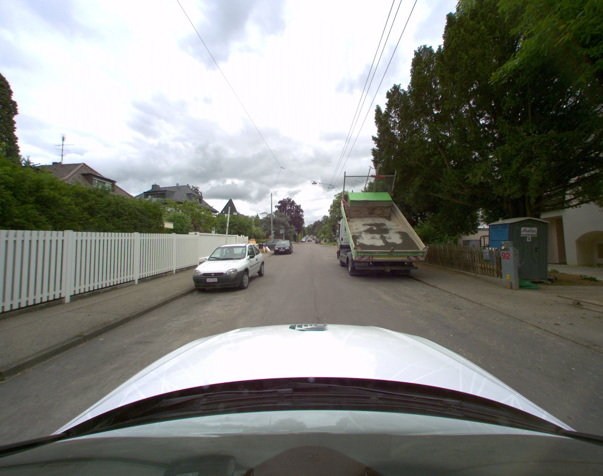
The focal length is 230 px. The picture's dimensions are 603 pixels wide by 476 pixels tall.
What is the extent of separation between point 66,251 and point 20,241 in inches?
37.6

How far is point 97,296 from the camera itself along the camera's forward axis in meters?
6.19

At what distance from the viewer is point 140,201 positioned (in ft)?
29.9

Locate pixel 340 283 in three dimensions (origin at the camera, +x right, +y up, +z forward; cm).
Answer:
(133, -148, 774)

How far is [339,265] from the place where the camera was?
1289 cm

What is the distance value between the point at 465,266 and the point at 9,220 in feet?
41.8

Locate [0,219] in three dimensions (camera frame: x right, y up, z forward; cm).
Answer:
(-594, 36, 469)

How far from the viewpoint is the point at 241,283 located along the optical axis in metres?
7.23

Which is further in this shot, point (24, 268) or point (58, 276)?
point (58, 276)

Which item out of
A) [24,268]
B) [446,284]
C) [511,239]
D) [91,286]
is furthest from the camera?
[511,239]

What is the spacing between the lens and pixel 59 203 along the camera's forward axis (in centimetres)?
599

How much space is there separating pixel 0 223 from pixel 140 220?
4019 millimetres

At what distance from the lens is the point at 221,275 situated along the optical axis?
6872mm

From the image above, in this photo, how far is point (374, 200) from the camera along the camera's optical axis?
33.4 feet

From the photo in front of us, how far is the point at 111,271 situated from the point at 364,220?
9.16 meters

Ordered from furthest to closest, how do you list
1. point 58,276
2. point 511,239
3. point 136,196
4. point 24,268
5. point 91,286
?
point 136,196
point 511,239
point 91,286
point 58,276
point 24,268

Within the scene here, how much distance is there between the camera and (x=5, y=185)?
15.6ft

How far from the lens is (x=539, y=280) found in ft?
25.2

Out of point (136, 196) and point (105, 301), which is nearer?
point (105, 301)

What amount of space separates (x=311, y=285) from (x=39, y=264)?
6460 mm

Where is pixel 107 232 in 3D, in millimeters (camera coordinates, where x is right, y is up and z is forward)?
(-5965, 183, 7288)

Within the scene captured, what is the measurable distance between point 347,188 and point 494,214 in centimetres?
583
